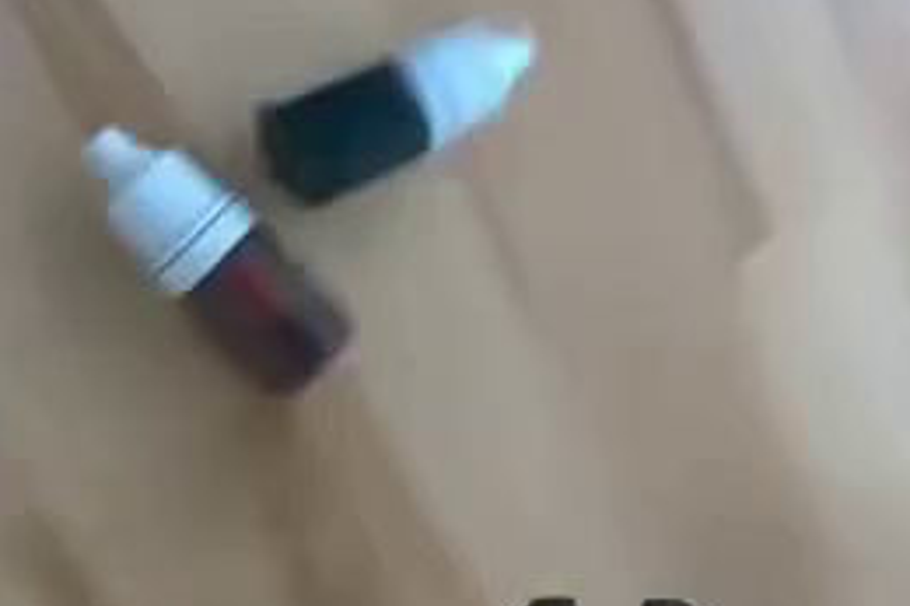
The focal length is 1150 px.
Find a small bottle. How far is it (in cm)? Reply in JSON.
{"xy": [215, 257], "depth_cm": 17.8}
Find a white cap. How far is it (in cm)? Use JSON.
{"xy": [470, 64], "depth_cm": 19.0}
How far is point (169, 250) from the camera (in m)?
0.18
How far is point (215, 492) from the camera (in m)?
0.20
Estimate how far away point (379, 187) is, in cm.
20.0
